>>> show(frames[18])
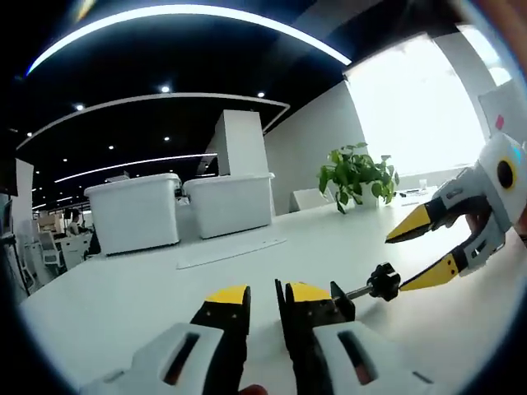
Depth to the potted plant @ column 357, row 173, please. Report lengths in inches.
27.3 inches

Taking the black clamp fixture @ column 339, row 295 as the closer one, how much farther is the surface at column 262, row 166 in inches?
117.6 inches

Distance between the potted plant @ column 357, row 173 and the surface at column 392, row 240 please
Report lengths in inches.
25.6 inches

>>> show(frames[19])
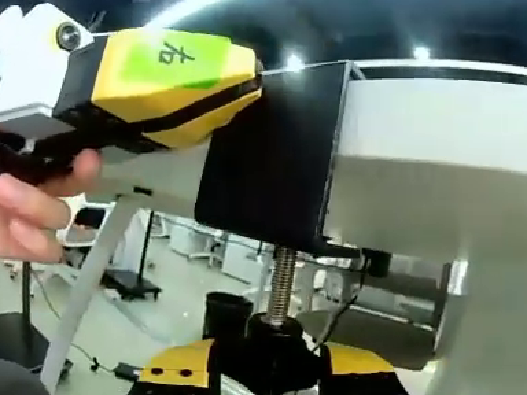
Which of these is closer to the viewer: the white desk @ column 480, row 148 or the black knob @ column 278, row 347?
The white desk

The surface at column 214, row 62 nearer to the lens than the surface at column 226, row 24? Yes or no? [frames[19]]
Yes

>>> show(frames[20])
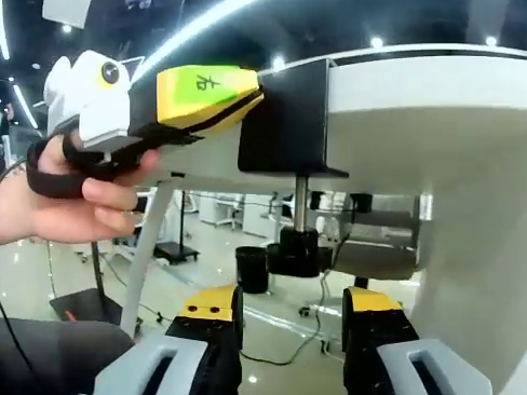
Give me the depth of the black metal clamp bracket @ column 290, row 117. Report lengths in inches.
3.8 inches

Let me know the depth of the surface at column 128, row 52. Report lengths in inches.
28.7 inches

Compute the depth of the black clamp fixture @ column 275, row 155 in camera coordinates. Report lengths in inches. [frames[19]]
3.2 inches

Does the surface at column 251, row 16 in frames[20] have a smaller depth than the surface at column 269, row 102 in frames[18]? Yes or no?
Yes

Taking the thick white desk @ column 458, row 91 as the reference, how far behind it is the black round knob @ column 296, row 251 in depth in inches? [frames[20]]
2.3 inches

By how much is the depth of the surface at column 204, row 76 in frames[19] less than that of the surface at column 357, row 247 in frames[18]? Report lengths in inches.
9.0 inches

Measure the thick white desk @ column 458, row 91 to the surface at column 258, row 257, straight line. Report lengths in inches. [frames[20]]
55.1 inches

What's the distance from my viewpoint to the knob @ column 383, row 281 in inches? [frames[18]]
4.4 inches

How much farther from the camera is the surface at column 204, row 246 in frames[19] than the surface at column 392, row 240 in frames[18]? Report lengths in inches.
131.9 inches

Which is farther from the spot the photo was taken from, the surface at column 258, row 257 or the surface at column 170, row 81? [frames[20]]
The surface at column 258, row 257

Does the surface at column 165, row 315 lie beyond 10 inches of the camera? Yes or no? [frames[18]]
No

